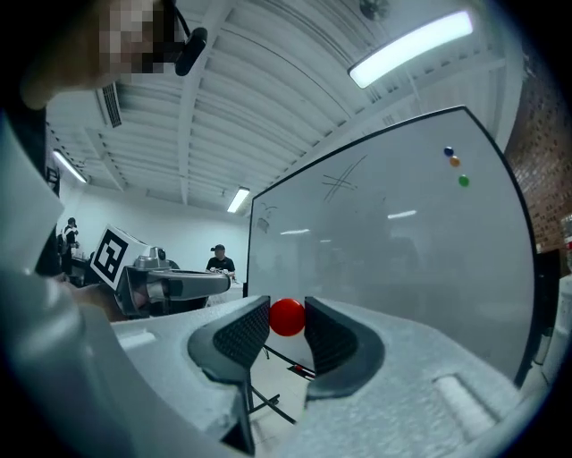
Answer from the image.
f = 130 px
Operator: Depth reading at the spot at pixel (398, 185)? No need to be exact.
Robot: About 13 inches from the camera.
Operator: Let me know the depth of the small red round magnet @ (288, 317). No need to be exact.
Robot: 4 inches.
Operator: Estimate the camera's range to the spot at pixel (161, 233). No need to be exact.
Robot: Looks like 110 inches.
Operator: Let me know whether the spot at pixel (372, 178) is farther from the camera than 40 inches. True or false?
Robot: false
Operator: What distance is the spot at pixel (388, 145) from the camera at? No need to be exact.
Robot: Maybe 14 inches.
